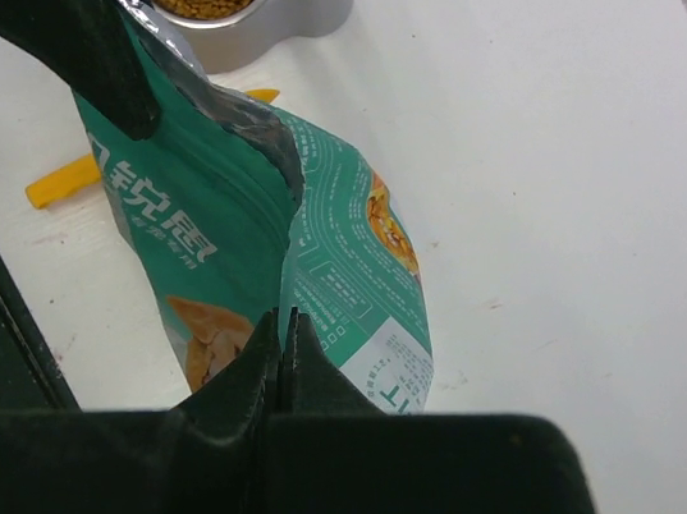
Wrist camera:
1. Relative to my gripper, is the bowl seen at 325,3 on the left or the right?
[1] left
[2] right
2
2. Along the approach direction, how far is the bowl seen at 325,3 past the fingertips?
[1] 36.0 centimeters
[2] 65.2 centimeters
1
